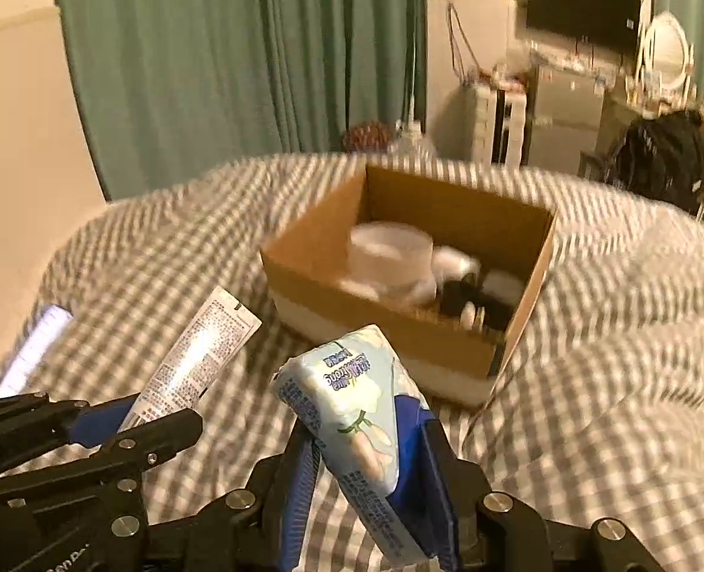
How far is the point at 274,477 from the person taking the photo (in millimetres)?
81

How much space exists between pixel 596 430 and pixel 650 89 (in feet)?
8.036

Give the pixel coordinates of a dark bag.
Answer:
[664,158]

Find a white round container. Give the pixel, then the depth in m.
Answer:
(388, 252), 0.358 m

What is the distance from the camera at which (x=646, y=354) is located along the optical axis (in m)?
0.260

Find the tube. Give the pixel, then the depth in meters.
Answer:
(197, 356), 0.179 meters

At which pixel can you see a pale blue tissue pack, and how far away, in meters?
[354, 409], 0.098 meters

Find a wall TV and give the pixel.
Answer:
(583, 8)

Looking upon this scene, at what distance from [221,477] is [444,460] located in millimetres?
237

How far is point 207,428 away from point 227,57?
5.735 ft

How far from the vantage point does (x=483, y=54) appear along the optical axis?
183.9 centimetres

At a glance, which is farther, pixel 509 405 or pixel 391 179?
pixel 391 179

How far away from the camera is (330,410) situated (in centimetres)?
9.6

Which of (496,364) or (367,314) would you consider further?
(367,314)

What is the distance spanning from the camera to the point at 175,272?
36.3cm

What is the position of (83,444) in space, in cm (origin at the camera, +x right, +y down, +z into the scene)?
(-12.4, 6.8, 13.4)

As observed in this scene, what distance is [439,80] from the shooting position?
6.540 ft

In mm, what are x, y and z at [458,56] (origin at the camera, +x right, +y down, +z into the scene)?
(585, -1340, 1879)

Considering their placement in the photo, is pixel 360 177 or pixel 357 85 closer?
pixel 360 177

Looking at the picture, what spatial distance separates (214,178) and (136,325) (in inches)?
11.30

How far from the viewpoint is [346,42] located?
1.994 m

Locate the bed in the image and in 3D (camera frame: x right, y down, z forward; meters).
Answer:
(652, 378), at (0.252, 0.070, 0.245)

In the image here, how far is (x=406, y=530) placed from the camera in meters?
0.091
